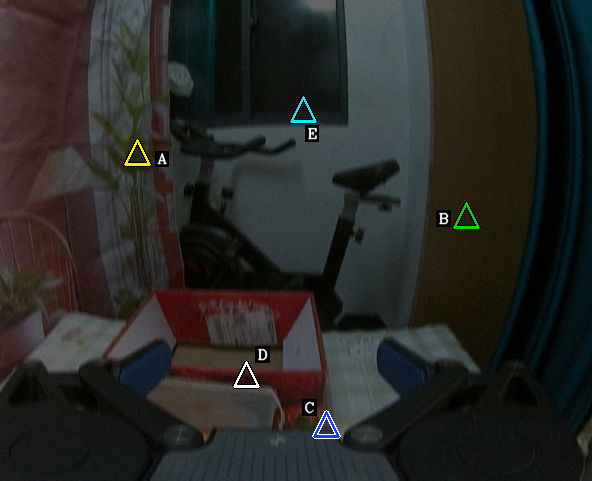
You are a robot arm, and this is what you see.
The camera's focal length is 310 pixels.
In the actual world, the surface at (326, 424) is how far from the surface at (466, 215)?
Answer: About 595 mm
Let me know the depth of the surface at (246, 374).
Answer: About 356 mm
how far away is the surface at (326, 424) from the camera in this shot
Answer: About 418 mm
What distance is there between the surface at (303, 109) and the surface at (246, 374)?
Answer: About 1373 mm
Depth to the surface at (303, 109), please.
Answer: About 1466 mm
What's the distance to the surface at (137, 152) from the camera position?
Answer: About 918 mm
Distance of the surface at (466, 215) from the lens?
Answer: About 719 mm
